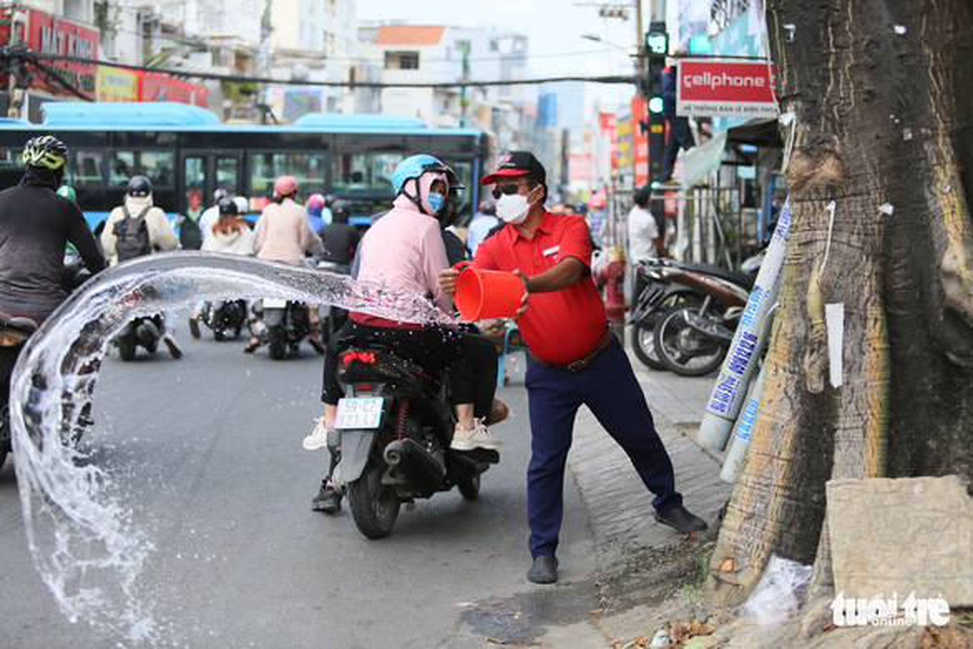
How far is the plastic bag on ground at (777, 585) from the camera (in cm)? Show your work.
Endpoints: (796, 561), (760, 625)
Actual span ≈ 26.2 cm
Span in the image = √((796 - 760)² + (625 - 561)²) = 73 px
Focal length ≈ 1130 px
Depth = focal length · actual span / span in the image = 1130 · 26.2 / 73 = 405.6 cm
